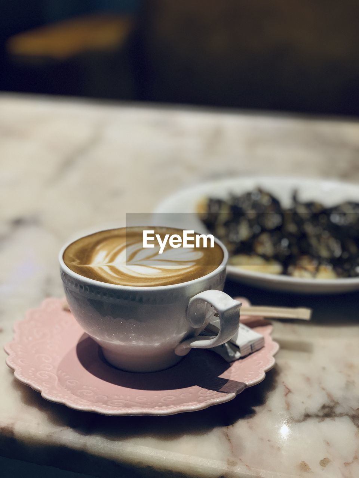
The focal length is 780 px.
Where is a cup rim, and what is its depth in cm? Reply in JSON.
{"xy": [137, 287], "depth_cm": 41.9}
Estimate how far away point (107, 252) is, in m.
0.463
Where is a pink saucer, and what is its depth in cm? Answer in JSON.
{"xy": [117, 390], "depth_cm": 42.7}
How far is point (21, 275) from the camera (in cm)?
58.4
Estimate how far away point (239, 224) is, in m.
0.635
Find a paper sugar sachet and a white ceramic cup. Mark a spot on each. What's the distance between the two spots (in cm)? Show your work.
Paper sugar sachet: pixel (237, 342), depth ~ 45.4 cm
White ceramic cup: pixel (150, 317), depth ~ 42.1 cm
Offset across the image ~ 5.2 cm
Depth offset = 45.4 - 42.1 = 3.3 cm
Total distance = sqrt(offset across the image**2 + depth offset**2) = sqrt(5.2**2 + 3.3**2) = 6.2 cm
